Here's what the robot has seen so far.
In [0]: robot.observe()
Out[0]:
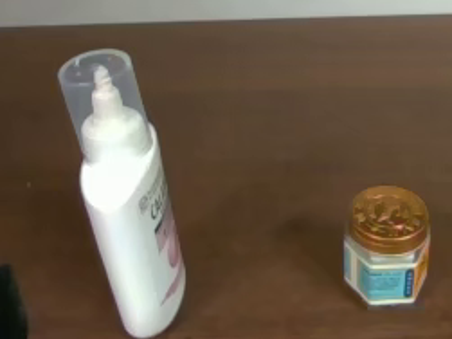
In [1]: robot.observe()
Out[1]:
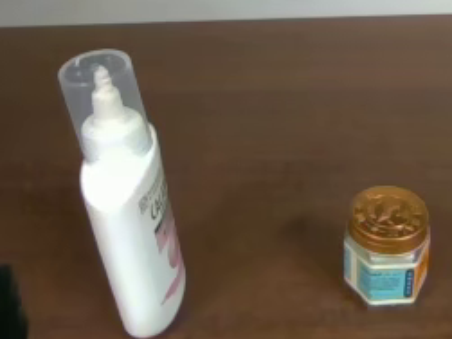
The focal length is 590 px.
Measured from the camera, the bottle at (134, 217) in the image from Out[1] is 24.6 cm away.
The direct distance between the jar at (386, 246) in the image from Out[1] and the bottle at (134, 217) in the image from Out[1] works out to 11.7 cm.
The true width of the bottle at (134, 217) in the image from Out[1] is 3.4 cm.
